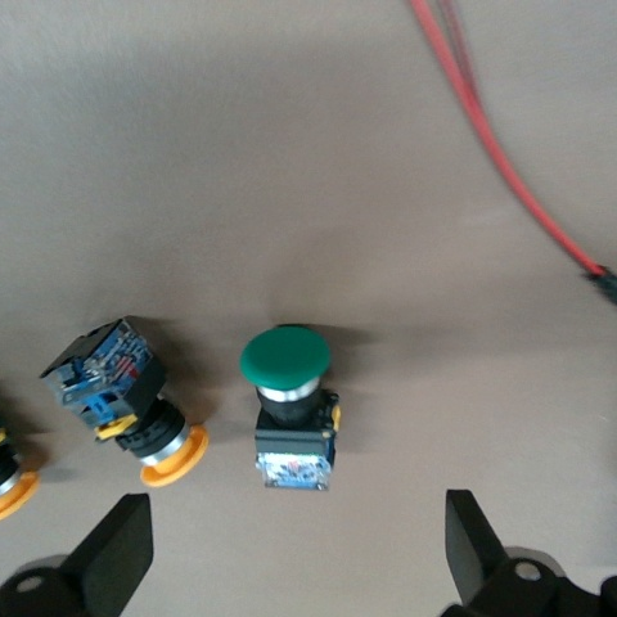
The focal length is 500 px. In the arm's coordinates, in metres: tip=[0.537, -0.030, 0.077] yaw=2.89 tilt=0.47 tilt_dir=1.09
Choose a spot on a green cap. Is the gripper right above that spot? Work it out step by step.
Green cap: at (286, 356)
Spot straight below the gripper: (331, 352)
Offset right in the image ≈ -0.016 m
Offset up in the image ≈ 0.011 m
Image right, in the arm's axes = (cos(yaw), sin(yaw)) = (cos(2.89), sin(2.89)) = (-0.969, 0.249)
Image up, in the arm's axes = (-sin(yaw), cos(yaw)) = (-0.249, -0.969)
Move = offset right × image right + offset up × image up = -0.016 × (-0.969, 0.249) + 0.011 × (-0.249, -0.969) = (0.013, -0.015) m
Target = tip + move = (0.537, -0.030) + (0.013, -0.015) = (0.550, -0.045) m
Length of the move = √(0.013² + (-0.015)²) = 0.01985 m
Lined up (within 0.02 m)? 0.01985 < 0.02, so yes
